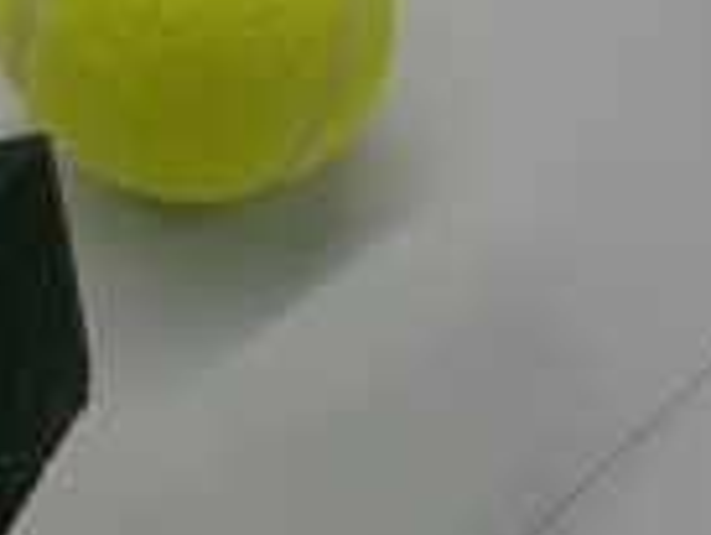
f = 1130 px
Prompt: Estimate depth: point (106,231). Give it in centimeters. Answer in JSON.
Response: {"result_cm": 20.8}

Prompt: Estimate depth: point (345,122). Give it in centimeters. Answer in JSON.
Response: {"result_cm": 19.0}

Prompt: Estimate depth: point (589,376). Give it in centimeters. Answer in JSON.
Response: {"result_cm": 19.7}

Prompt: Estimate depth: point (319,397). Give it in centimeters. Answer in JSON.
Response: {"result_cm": 19.2}

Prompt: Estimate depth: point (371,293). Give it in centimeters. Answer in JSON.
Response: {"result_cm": 20.4}

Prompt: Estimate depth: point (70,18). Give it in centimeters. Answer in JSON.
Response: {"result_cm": 16.8}

